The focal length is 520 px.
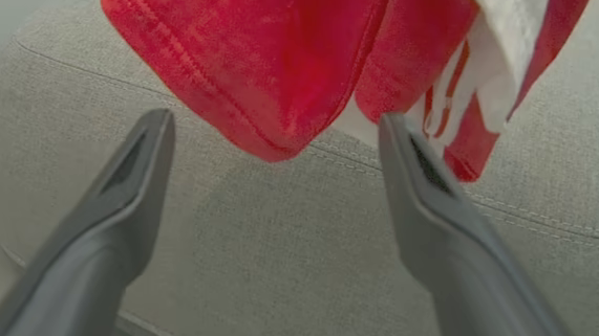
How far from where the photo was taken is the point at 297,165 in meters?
0.324

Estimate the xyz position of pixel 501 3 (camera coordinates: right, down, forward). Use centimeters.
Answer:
(5.5, -4.5, 13.7)

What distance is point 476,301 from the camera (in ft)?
0.238

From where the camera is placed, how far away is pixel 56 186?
15.19 inches

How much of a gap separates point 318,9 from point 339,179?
15.9cm

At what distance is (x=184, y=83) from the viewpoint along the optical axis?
0.583 ft

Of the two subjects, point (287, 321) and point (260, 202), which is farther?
point (287, 321)

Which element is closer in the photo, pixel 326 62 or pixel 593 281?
pixel 326 62

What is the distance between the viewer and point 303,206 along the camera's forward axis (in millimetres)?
324

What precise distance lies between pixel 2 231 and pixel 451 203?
0.483 meters

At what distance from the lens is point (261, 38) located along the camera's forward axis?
174 mm

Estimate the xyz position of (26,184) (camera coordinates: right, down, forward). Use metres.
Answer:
(-0.219, 0.014, 0.402)

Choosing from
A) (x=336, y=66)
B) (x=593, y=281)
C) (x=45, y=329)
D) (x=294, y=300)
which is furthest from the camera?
(x=294, y=300)

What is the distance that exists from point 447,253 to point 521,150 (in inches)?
10.53

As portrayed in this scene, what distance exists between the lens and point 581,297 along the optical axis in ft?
0.991

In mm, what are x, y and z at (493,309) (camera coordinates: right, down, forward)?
(25, 18, 71)

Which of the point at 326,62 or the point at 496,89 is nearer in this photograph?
the point at 496,89

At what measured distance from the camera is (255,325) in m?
0.379

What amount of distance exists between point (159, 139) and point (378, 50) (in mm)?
102

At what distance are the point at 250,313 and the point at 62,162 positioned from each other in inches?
6.96

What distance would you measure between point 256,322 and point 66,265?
323mm

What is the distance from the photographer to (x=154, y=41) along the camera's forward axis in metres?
0.173

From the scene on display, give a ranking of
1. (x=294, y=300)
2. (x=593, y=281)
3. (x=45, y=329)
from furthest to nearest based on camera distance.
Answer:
(x=294, y=300) > (x=593, y=281) > (x=45, y=329)
